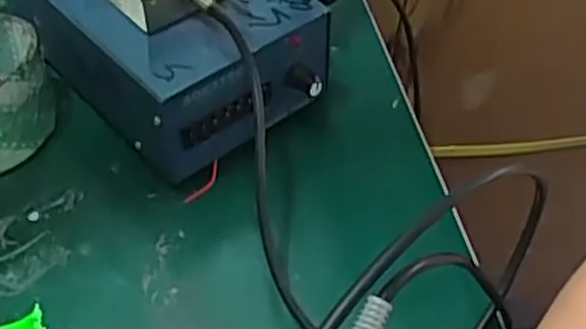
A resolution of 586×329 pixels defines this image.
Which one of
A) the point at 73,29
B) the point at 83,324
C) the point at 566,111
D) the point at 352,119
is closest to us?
the point at 83,324

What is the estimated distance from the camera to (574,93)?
68.7 centimetres

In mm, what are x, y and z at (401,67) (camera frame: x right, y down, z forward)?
(87, -77, 629)

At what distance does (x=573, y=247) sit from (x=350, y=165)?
1.479 feet

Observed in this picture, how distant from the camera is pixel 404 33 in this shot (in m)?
0.591

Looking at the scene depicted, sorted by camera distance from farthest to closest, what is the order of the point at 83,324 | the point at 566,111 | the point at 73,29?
the point at 566,111, the point at 73,29, the point at 83,324

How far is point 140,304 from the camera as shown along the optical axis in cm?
39.1

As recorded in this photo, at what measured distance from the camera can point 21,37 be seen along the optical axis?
46.4cm

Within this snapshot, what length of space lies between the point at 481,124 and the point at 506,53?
0.284 feet

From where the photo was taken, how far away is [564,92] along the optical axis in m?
0.682

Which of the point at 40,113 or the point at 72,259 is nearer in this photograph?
the point at 72,259

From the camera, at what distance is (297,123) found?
46.9 centimetres

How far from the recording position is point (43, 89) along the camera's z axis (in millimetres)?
450

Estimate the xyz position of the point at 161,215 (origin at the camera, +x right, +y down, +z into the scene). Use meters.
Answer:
(-0.070, 0.027, 0.426)

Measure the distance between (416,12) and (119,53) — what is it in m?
0.269

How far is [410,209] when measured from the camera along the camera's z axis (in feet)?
1.505

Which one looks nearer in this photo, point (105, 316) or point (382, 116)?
point (105, 316)

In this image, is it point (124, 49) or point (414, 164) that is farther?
point (414, 164)

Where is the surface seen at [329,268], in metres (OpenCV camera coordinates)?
(0.019, 0.055, 0.417)

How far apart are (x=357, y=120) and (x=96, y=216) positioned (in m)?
0.162

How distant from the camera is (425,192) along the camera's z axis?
461 millimetres

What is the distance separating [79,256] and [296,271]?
0.112 m

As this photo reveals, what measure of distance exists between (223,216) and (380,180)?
99mm
